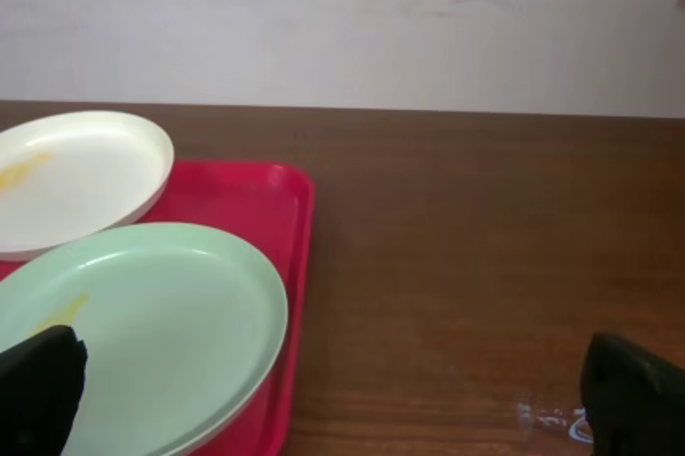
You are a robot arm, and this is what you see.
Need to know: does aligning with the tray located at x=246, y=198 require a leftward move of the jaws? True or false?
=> True
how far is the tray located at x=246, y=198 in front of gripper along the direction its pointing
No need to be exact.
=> 33 centimeters
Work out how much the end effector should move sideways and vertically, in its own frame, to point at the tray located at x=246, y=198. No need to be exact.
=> 7 centimeters left, 14 centimeters down
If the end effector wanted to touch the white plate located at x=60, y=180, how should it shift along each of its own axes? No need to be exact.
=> 24 centimeters left, 14 centimeters down, 34 centimeters forward
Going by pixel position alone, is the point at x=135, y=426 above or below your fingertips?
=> Below
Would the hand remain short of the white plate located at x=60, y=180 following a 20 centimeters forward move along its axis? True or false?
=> True
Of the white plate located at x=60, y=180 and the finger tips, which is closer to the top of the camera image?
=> The white plate located at x=60, y=180
